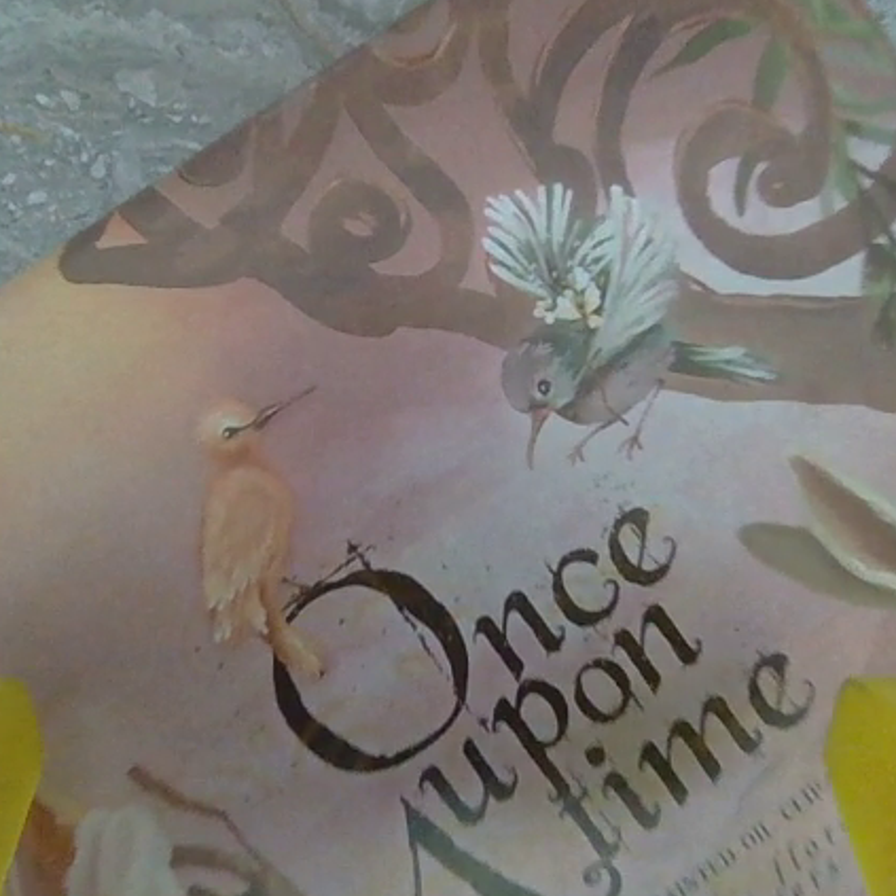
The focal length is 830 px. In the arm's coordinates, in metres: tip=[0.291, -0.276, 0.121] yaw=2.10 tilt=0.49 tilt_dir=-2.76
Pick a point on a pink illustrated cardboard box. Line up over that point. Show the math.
Pink illustrated cardboard box: pixel (431, 435)
Spot straight below the gripper: (419, 678)
Offset right in the picture ≈ 0.002 m
Offset up in the picture ≈ 0.033 m
Picture right, in the arm's axes = (cos(yaw), sin(yaw)) = (cos(2.10), sin(2.10)) = (-0.505, 0.863)
Picture up, in the arm's axes = (-sin(yaw), cos(yaw)) = (-0.863, -0.505)
Move = offset right × picture right + offset up × picture up = 0.002 × (-0.505, 0.863) + 0.033 × (-0.863, -0.505) = (-0.029, -0.015) m
New position = tip + move = (0.291, -0.276) + (-0.029, -0.015) = (0.262, -0.291) m
Distance to move = √((-0.029)² + (-0.015)²) = 0.033 m
Lined up already (within 0.02 m)? 0.033 ≥ 0.02, so no
